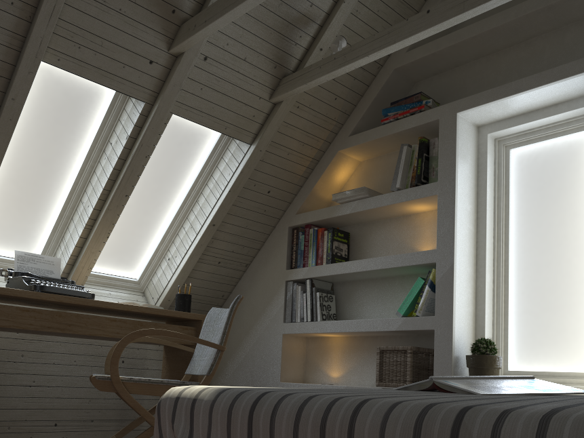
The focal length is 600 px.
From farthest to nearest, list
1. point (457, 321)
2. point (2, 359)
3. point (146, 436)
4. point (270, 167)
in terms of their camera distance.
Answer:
point (270, 167) > point (2, 359) > point (457, 321) > point (146, 436)

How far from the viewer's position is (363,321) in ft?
10.1

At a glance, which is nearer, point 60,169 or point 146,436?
point 146,436

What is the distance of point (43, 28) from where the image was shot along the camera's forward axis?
95.8 inches

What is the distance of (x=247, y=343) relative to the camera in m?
3.69

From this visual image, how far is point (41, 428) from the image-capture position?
3069 mm

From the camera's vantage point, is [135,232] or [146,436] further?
[135,232]

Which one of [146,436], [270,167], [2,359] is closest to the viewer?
[146,436]

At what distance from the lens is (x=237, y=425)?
82 centimetres

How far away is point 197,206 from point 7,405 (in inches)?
58.7

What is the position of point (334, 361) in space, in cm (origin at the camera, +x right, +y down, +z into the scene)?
(25, 82, 341)

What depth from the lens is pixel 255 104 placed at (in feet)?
10.3

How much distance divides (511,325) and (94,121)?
2.29 meters

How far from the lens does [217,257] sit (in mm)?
3661

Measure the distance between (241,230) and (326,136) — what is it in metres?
0.74

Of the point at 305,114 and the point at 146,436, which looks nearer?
the point at 146,436

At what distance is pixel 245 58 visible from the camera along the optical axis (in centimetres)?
297

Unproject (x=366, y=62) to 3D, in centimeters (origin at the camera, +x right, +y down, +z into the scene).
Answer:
(33, -68, 277)

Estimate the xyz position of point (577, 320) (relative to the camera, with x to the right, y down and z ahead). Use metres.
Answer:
(1.29, 0.45, 2.66)

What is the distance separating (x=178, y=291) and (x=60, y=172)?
0.88 meters

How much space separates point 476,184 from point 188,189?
1590 millimetres

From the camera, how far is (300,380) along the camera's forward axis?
352 cm

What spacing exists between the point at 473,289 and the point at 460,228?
0.31m
